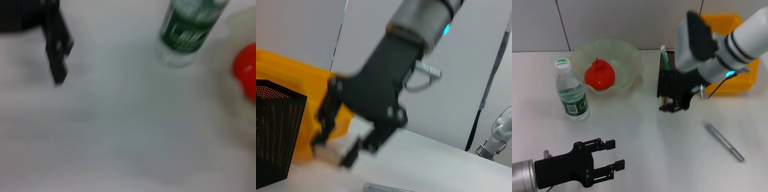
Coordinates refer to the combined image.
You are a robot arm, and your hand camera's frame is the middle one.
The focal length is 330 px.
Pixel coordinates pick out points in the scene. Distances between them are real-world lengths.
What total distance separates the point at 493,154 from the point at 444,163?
1401mm

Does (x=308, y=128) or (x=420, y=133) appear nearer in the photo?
(x=308, y=128)

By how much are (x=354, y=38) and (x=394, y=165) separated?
426 millimetres

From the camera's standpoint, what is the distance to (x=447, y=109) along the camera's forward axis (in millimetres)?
839

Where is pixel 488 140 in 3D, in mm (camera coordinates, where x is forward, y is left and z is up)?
(1950, -600, -257)

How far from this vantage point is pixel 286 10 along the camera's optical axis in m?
0.666

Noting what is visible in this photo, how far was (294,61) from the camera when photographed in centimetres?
59.4

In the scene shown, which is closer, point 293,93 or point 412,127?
point 293,93

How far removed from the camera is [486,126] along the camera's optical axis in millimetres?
2441

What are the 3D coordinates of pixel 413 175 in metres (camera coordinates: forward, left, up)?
(0.542, -0.048, -0.130)

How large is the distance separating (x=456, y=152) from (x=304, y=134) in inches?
16.50

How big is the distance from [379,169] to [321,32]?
42.3 centimetres

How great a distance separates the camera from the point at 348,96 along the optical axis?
34.3cm

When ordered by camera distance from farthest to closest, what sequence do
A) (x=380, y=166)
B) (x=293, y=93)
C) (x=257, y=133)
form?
(x=380, y=166), (x=293, y=93), (x=257, y=133)

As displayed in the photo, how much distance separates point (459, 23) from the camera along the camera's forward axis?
81.3cm

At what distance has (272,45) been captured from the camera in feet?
2.154

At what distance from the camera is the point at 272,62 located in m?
0.606
